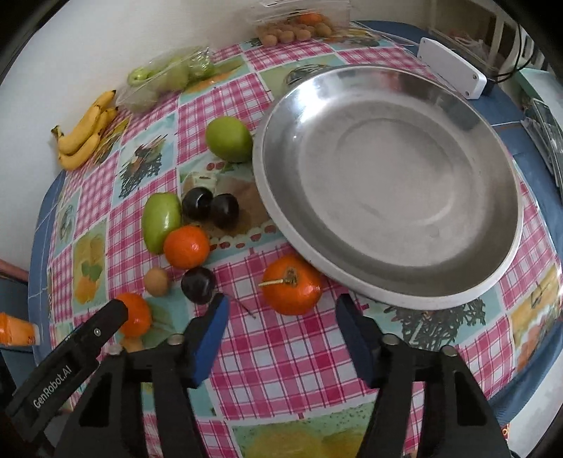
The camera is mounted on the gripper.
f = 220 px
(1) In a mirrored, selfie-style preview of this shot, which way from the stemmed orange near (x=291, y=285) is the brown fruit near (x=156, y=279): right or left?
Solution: right
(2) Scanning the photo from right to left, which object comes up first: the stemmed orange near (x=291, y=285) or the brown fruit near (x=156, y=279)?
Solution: the stemmed orange
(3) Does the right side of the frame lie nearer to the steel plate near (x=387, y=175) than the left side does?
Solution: yes
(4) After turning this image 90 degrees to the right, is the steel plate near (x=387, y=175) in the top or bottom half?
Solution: bottom
